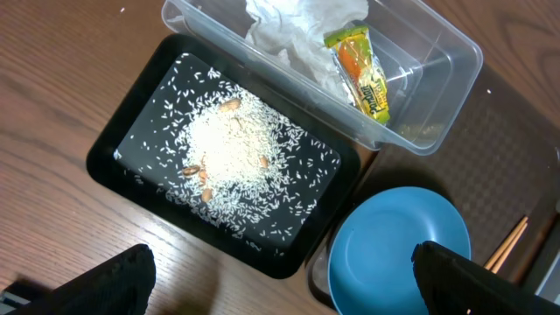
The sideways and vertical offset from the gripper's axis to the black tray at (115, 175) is 20 centimetres left and 9 centimetres down.
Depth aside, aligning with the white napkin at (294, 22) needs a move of 1 centimetre right and 7 centimetres up.
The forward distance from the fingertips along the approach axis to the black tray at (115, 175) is 22 centimetres.
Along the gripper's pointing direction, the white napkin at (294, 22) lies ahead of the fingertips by 30 centimetres.
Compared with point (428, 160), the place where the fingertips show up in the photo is lower.
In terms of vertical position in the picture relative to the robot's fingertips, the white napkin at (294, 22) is further up.
